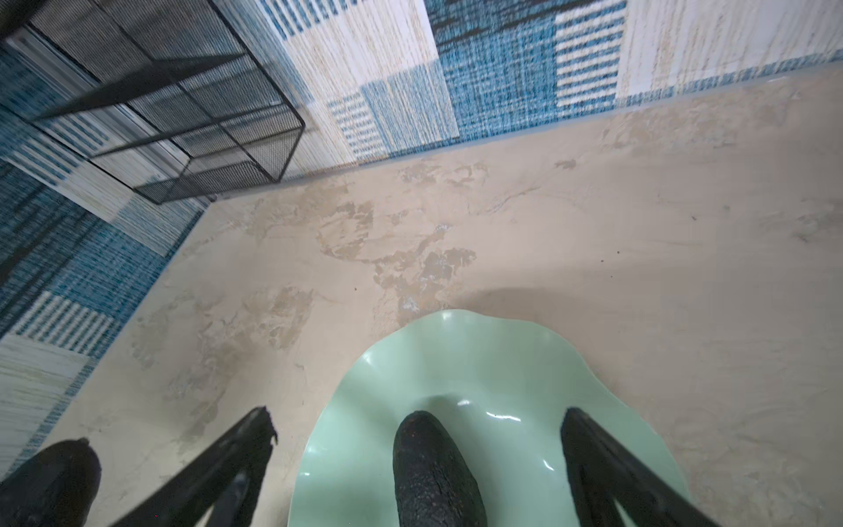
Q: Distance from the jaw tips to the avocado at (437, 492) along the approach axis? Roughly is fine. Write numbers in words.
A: four centimetres
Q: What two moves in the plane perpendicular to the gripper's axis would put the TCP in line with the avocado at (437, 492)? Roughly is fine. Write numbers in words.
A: right: one centimetre, down: twelve centimetres
